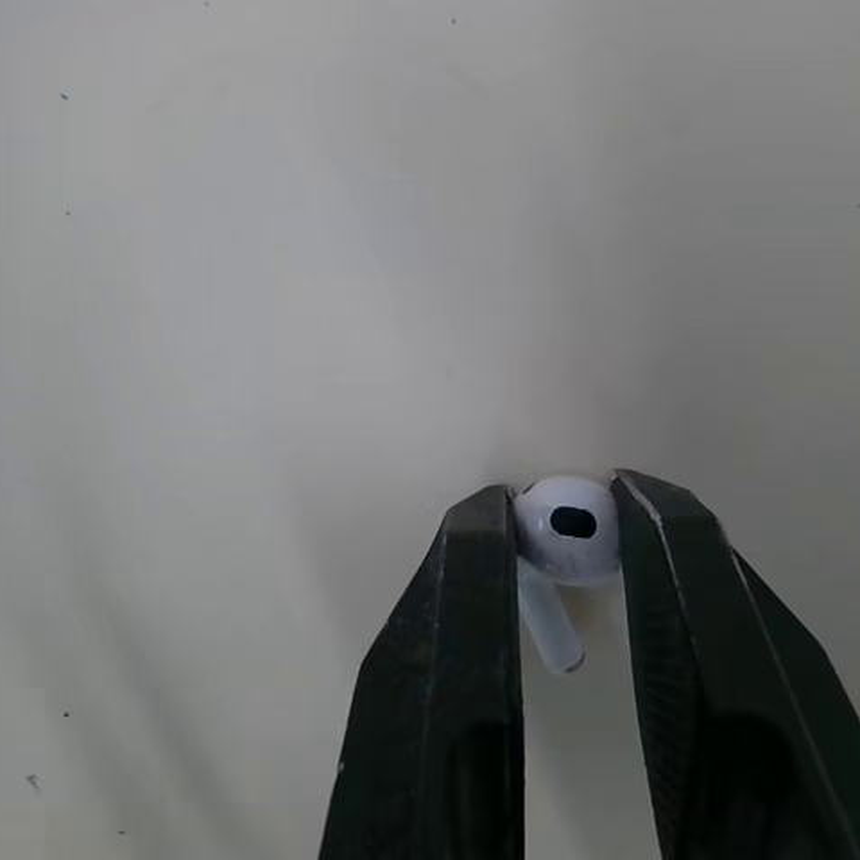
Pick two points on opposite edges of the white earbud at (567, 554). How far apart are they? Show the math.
True size ~ 2.9 cm
Edge pixels: (564, 476), (573, 670)
Size in pixels = sqrt((573 - 564)**2 + (670 - 476)**2) = 194 px
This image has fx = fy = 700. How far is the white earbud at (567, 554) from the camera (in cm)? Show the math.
Distance from the camera = focal length * true size / size in pixels = 700 * 2.9 / 194 = 10.5 cm
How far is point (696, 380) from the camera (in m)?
0.097
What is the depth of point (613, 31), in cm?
8.7
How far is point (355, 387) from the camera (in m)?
0.100
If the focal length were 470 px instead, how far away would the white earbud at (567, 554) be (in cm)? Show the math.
Distance from the camera = focal length * true size / size in pixels = 470 * 2.9 / 194 = 7.0 cm
